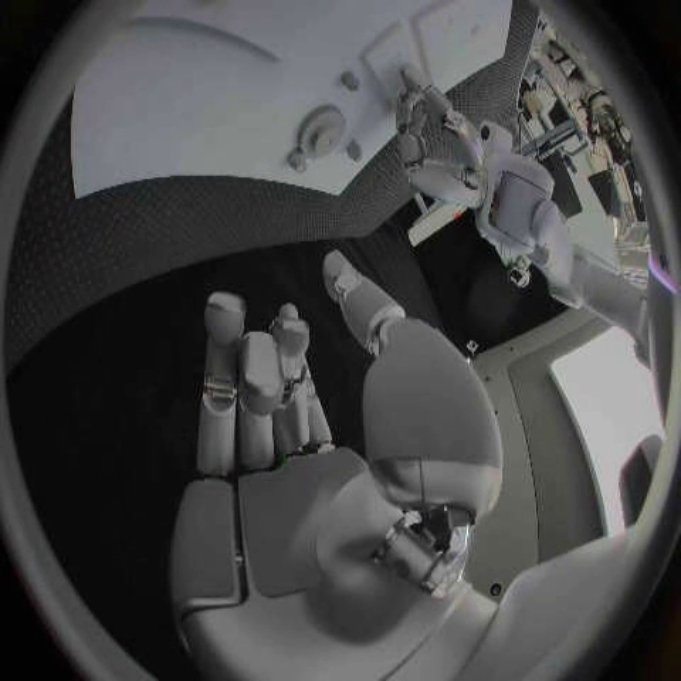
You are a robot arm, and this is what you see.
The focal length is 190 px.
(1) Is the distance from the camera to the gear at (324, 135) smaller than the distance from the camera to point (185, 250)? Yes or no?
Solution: yes
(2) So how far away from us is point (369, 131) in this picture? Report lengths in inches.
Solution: Point (369, 131) sits about 8.5 inches away.
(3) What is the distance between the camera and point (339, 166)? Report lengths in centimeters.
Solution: Around 26.4 centimeters.
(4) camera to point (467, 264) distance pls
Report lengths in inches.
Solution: Estimated at 97.2 inches.
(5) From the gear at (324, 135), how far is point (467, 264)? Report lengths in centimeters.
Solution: It comes to 317.9 centimeters.
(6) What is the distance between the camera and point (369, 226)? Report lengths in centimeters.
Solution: 65.6 centimeters or so.
